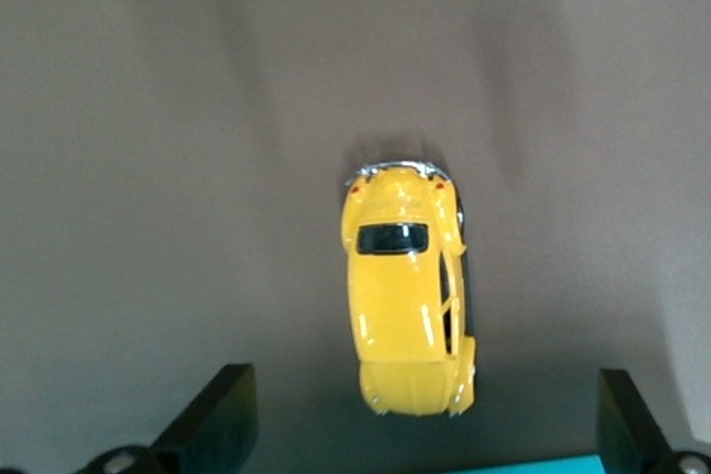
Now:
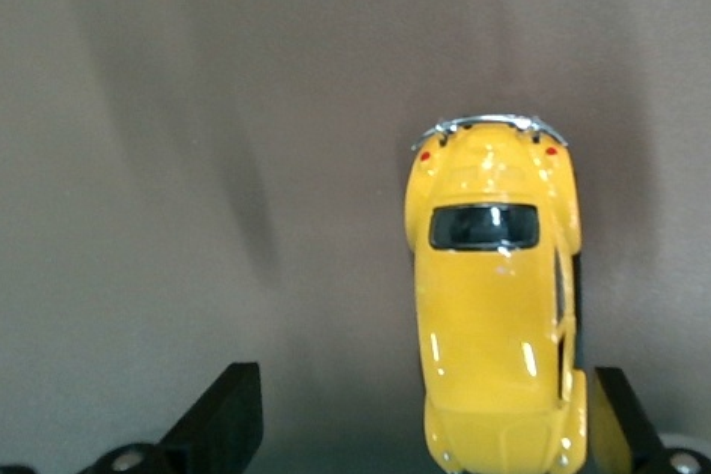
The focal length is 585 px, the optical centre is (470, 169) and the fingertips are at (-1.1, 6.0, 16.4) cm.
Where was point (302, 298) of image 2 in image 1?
[268, 287]
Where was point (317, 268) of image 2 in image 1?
[279, 264]
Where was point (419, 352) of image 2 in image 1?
[351, 329]
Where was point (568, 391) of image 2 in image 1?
[457, 350]
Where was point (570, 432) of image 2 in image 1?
[461, 380]
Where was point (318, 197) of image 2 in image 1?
[281, 212]
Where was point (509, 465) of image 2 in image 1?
[419, 405]
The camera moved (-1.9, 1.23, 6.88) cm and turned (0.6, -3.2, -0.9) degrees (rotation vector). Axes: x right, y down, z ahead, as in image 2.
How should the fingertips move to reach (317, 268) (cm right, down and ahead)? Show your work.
In image 1: (279, 264)
Lens distortion: small
Without the rotation = (279, 264) rotated by (-0.6, 3.2, 0.9) degrees = (313, 266)
Disparity in x = 313 - 317 = -4 px, too small to triangulate
Estimated depth ≈ 17.7 cm
Right of the camera = (x - centre x) · depth / focal length = (317 - 470) · 17.7 / 585 = -4.6 cm
Down from the camera = (y - centre y) · depth / focal length = (268 - 169) · 17.7 / 585 = 3.0 cm
Offset = (right, down, depth) - fingertips = (-4.6, 3.0, 17.7) - (-1.1, 6.0, 16.4) = (-3.5, -3.0, 1.3) cm
Between the fingers? no
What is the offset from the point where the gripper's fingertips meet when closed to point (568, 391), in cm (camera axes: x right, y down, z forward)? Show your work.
In image 1: (457, 350)
Lens distortion: small
Without the rotation = (457, 350) rotated by (-0.6, 3.2, 0.9) degrees = (487, 357)
Disparity in x = 487 - 568 = -81 px
Pixels from centre = 487 - 470 = 17 px
Depth = (focal length · move right - pixels from centre · move ahead) / disparity = (585 · (-1.9) - 17 · 6.88) / (-81) = (-1111.5 - 116.96) / (-81) = -1228.46 / (-81) = 15.2 cm
Right of the camera = (x - centre x) · depth / focal length = (568 - 470) · 15.2 / 585 = 2.5 cm
Down from the camera = (y - centre y) · depth / focal length = (391 - 169) · 15.2 / 585 = 5.8 cm
Offset = (right, down, depth) - fingertips = (2.5, 5.8, 15.2) - (-1.1, 6.0, 16.4) = (3.6, -0.2, -1.2) cm
Between the fingers? maybe
